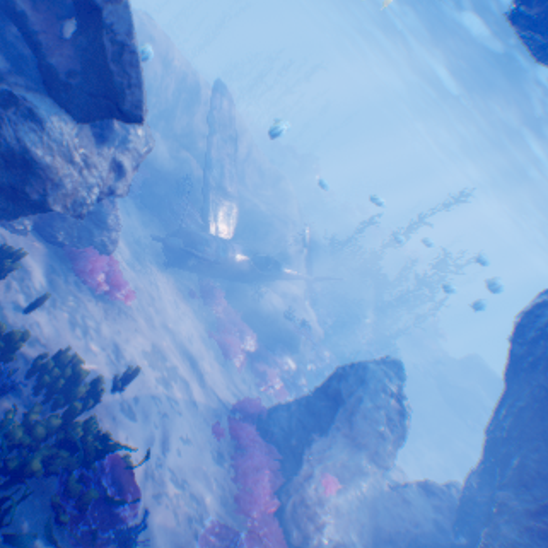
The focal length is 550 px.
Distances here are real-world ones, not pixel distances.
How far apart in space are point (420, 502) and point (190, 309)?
7.95 m

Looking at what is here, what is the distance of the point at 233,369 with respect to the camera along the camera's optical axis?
16.7 metres

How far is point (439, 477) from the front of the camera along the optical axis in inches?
1065

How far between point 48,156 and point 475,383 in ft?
99.0

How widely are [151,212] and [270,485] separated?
397 inches

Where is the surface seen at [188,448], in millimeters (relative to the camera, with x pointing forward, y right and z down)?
(10826, -1745, 3389)

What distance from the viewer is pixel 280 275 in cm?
2218

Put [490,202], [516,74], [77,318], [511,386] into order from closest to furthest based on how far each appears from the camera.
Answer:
1. [77,318]
2. [511,386]
3. [516,74]
4. [490,202]

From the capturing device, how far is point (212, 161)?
1965 cm

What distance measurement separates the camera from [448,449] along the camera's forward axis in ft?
94.8

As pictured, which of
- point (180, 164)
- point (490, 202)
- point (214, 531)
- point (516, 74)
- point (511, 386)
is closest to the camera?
point (214, 531)

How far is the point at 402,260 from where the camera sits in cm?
4362

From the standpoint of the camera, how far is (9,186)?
7.53 meters

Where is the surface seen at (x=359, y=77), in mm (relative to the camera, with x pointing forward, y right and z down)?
(74293, 10929, -26504)

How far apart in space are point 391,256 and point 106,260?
3436 cm

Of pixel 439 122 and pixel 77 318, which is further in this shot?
pixel 439 122

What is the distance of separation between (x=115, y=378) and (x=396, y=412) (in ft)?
21.5

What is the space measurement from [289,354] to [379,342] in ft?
44.2

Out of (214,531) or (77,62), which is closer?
(77,62)

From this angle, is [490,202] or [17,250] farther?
[490,202]

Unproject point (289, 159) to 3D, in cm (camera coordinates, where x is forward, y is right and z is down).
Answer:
(4282, 94, -903)

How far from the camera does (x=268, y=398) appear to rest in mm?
17835

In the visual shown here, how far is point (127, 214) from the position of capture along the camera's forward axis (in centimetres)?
1693
